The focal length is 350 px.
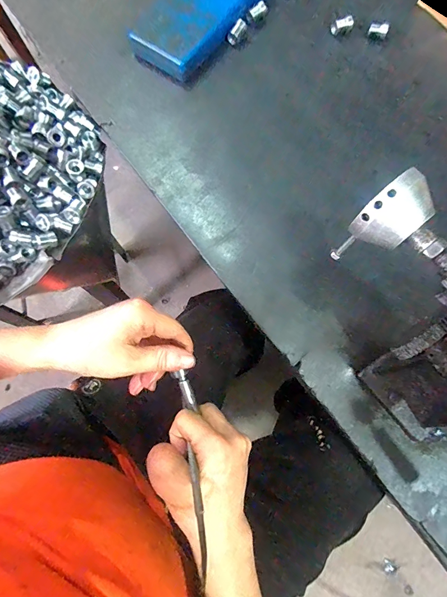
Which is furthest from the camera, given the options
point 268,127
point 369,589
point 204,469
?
point 369,589

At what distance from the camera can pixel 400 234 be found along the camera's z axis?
217 mm

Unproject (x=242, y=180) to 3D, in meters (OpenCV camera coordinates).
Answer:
(0.023, -0.142, 0.421)

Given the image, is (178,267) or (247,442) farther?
(178,267)

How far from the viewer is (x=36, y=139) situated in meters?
0.43

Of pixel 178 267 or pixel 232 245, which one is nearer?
pixel 232 245

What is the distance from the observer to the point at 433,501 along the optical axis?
330 millimetres

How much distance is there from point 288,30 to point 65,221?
39.2cm

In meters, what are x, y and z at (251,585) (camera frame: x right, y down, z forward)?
(0.023, 0.234, 0.286)

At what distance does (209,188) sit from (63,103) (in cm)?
24.2

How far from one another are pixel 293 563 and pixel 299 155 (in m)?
0.46

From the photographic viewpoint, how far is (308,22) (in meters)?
0.48

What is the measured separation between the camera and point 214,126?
0.43m

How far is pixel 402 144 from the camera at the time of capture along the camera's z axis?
16.81 inches

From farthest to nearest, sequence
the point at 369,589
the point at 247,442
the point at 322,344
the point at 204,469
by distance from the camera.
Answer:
the point at 369,589, the point at 322,344, the point at 247,442, the point at 204,469

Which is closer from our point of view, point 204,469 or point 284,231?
point 204,469

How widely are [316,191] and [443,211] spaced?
0.14 meters

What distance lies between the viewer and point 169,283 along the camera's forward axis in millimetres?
998

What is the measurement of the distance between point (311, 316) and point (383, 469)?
0.16 meters

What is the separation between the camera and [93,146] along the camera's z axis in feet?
1.52

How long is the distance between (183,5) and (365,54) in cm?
24.4

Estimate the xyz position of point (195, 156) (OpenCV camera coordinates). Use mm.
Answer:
(-34, -172, 425)

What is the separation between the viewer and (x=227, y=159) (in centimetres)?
42.6
